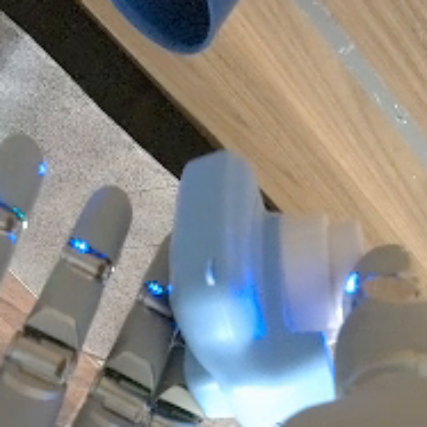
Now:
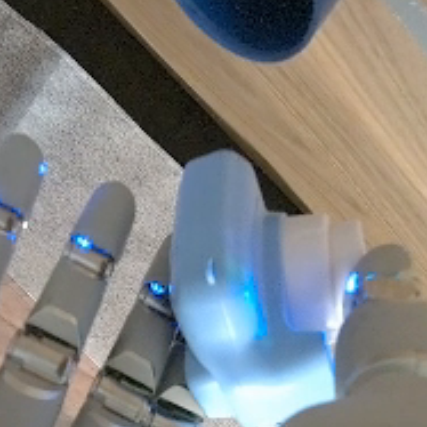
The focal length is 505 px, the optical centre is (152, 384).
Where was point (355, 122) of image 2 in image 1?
[282, 102]
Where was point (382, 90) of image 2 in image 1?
[300, 75]
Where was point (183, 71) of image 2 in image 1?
[136, 52]
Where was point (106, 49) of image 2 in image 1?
[64, 29]
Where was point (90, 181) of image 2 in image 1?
[50, 153]
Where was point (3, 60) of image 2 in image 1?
out of view
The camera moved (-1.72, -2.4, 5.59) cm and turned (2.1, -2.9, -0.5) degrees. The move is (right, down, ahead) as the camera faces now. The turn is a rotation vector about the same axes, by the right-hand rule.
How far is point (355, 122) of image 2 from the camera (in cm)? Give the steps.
Same point in image 1: (282, 102)
Lens distortion: small, but non-square pixels can throw off triangulation
Estimated depth ≈ 38.2 cm
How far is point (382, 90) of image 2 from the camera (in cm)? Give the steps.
Same point in image 1: (300, 75)
Lens distortion: small, but non-square pixels can throw off triangulation
Estimated depth ≈ 33.9 cm
